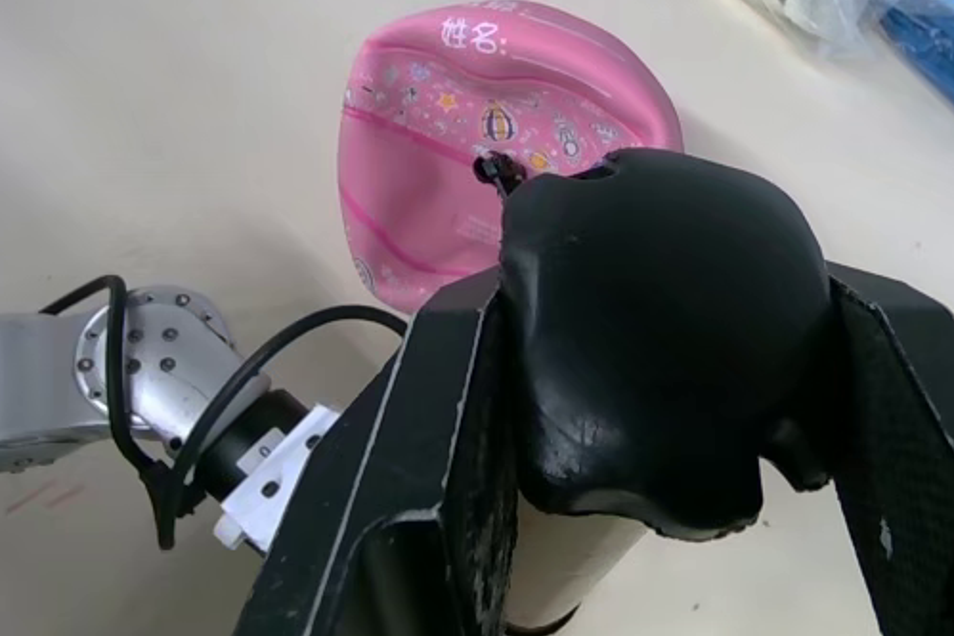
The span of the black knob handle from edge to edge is 3 cm.
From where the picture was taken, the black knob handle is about 8 cm away.
